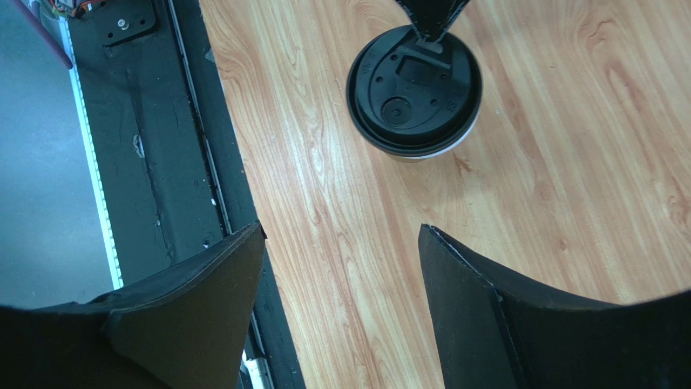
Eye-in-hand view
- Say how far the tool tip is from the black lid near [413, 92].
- Something like 4.8 inches.
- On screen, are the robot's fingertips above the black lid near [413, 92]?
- No.
